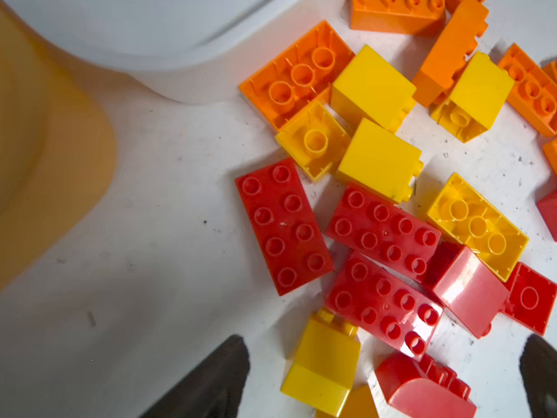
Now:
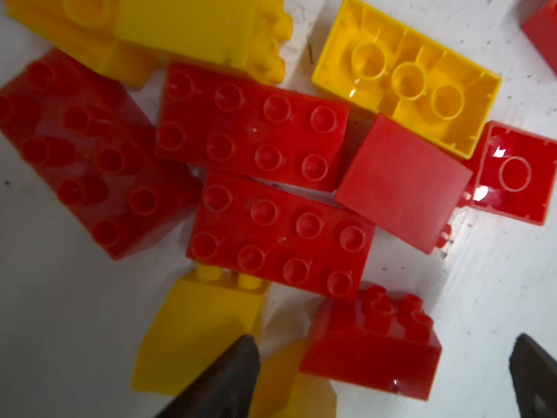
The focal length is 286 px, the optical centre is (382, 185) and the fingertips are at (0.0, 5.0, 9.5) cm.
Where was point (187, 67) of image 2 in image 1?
[362, 189]
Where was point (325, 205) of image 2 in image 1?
[417, 290]
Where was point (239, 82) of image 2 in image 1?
[389, 205]
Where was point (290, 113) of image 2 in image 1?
[412, 230]
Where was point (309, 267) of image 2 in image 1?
[401, 330]
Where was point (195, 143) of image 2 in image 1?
[355, 234]
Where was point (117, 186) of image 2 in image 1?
[302, 249]
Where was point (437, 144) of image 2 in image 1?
[490, 269]
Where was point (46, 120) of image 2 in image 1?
[276, 200]
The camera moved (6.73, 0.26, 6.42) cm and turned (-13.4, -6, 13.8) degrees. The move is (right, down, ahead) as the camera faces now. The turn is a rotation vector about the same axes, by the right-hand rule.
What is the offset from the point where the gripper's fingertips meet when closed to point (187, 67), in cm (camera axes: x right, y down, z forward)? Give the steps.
Same point in image 1: (362, 189)
Lens distortion: small
With the camera's turn undone = (362, 189) rotated by (13.4, 6, -13.8) degrees = (385, 123)
Disparity in x = 385 − 187 = 198 px
Pixels from centre = 385 − 382 = 3 px
Depth = (focal length × move right − pixels from centre × move ahead) ÷ disparity = (286 × 6.73 − 3 × 6.42) ÷ 198 = (1924.78 − 19.26) ÷ 198 = 1905.52 ÷ 198 = 9.6 cm
Right of the camera ≈ -6.5 cm
Down from the camera ≈ -3.7 cm
From the fingertips = (right, down, depth) − fingertips = (-6.5, -3.7, 9.6) − (0.0, 5.0, 9.5) = (-6.5, -8.7, 0.1) cm
Between the fingers? no
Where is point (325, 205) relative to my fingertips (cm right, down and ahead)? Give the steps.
Same point in image 1: (417, 290)
Lens distortion: small
With the camera's turn undone = (417, 290) rotated by (13.4, 6, -13.8) degrees = (461, 207)
Disparity in x = 461 − 325 = 136 px
Pixels from centre = 461 − 382 = 79 px
Depth = (focal length × move right − pixels from centre × move ahead) ÷ disparity = (286 × 6.73 − 79 × 6.42) ÷ 136 = (1924.78 − 507.18) ÷ 136 = 1417.6 ÷ 136 = 10.4 cm
Right of the camera = (x − centre x) × depth ÷ focal length = (325 − 382) × 10.4 ÷ 286 = -2.1 cm
Down from the camera = (y − centre y) × depth ÷ focal length = (205 − 185) × 10.4 ÷ 286 = 0.7 cm
From the fingertips = (right, down, depth) − fingertips = (-2.1, 0.7, 10.4) − (0.0, 5.0, 9.5) = (-2.1, -4.3, 0.9) cm
Between the fingers? no
